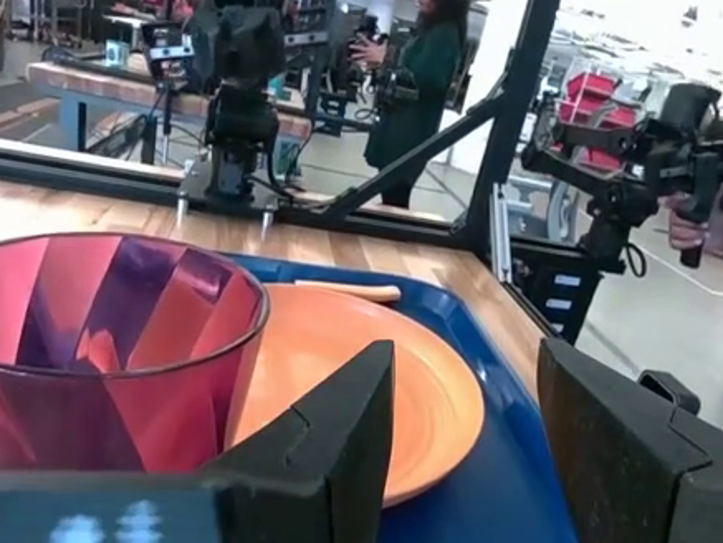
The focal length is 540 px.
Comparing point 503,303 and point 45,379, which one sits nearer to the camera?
point 45,379

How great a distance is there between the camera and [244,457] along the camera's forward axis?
0.206 ft

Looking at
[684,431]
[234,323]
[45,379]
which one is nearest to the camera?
[684,431]

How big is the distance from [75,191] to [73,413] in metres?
0.653

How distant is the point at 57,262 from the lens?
19.8 cm

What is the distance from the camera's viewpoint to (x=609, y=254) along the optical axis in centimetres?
86.3

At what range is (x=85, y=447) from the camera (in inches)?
5.75

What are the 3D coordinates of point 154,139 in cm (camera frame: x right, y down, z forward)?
(-93.5, -60.2, 256.7)

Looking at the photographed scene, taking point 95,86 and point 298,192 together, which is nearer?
point 298,192

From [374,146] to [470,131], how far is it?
1.180 m

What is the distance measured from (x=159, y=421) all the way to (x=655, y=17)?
5.573m

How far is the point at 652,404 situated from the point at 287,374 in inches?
14.47

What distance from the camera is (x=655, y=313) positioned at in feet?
10.656

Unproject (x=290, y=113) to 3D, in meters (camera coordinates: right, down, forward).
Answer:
(-0.231, -0.527, 1.827)

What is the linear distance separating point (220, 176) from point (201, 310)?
1.834 feet

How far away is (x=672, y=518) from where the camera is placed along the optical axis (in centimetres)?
5.6

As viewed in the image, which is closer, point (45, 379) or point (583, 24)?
point (45, 379)

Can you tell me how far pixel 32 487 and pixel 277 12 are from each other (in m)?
0.570

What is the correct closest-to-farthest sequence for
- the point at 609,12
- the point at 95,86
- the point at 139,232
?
1. the point at 139,232
2. the point at 95,86
3. the point at 609,12

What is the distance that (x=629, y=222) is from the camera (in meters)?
0.826

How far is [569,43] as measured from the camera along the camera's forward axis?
4.815 metres

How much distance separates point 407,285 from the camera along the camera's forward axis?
604 millimetres

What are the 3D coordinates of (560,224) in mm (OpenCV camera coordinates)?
(837, -199, 2178)
